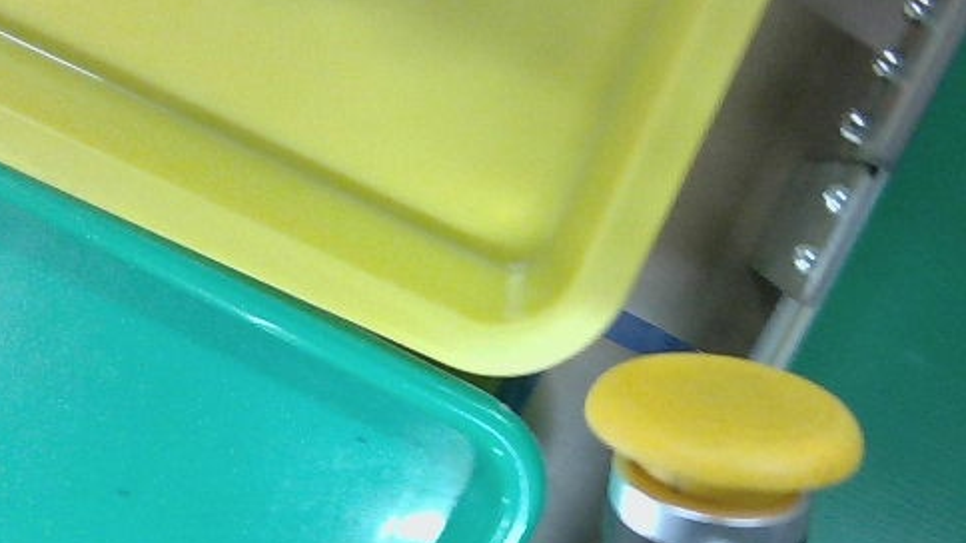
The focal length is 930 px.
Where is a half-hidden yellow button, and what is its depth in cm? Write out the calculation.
Position in the image: (721, 428)
Edges: (584, 414), (863, 439)
Apparent size = √((863 - 584)² + (439 - 414)²) = 280 px
Real size ≈ 4.0 cm
Distance = focal length × real size / apparent size = 930 × 4.0 / 280 = 13.3 cm
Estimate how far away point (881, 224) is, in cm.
20.1
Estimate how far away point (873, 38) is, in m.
0.26
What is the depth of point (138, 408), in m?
0.27
